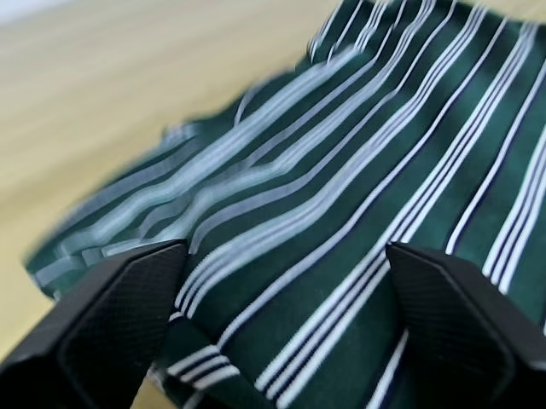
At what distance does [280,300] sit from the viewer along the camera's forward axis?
0.098 m

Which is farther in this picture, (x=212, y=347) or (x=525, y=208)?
(x=525, y=208)

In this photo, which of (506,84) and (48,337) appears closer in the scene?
(48,337)

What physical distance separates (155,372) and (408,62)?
23.7 centimetres

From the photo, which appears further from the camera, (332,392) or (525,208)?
(525,208)

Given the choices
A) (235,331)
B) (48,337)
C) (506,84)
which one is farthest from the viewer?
(506,84)

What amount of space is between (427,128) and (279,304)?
137 millimetres

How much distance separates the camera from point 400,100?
17.1 centimetres

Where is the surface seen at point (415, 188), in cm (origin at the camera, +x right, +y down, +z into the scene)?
(7.0, -1.7, 13.1)

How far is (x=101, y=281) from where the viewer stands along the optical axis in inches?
2.44

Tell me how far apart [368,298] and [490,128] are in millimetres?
131

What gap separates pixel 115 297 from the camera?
62mm

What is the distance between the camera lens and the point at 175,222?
0.408 feet

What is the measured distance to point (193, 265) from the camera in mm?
104

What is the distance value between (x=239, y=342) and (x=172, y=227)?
0.207ft

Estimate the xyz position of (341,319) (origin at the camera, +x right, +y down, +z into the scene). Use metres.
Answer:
(0.024, 0.037, 0.097)

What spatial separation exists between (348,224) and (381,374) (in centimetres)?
5.9

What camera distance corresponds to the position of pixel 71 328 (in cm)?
5.0

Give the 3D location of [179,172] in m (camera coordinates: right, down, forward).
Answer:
(-0.056, -0.028, 0.149)

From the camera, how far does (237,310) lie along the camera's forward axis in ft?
0.312

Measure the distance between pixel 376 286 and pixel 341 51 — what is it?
194 millimetres

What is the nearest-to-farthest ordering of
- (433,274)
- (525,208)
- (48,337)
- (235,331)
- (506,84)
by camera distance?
1. (48,337)
2. (433,274)
3. (235,331)
4. (525,208)
5. (506,84)

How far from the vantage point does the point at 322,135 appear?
15.7cm
